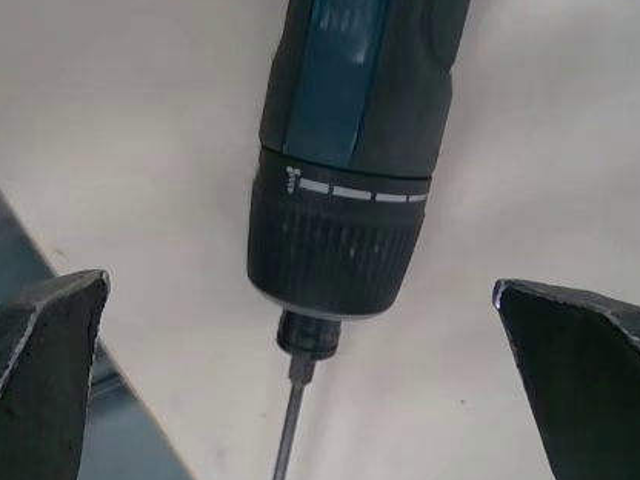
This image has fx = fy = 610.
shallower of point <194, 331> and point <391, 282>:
Point <391, 282>.
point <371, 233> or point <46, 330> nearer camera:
Point <46, 330>.
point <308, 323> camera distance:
14.0 centimetres.
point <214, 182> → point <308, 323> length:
4.4 centimetres.
